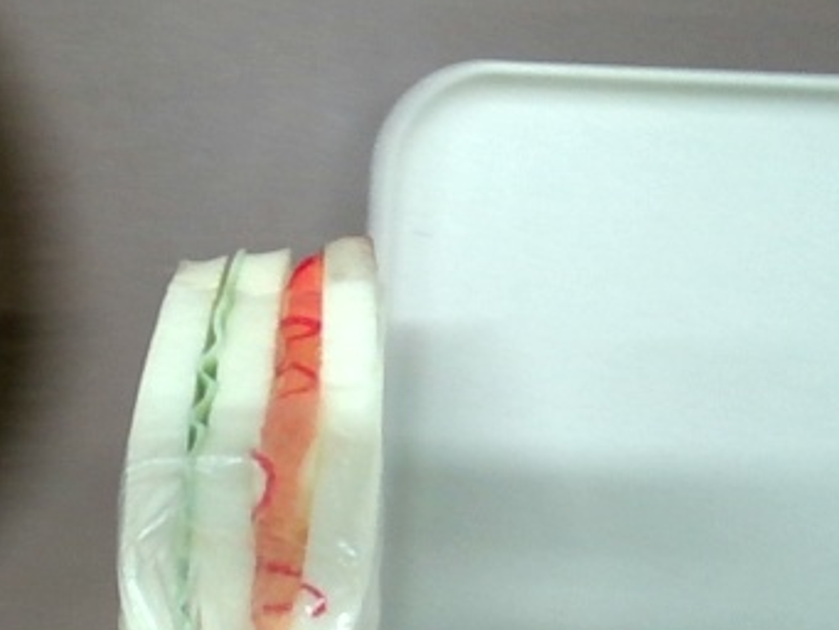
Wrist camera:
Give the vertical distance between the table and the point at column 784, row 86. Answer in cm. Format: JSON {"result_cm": 0.0}
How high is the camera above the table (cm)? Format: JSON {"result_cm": 32.0}
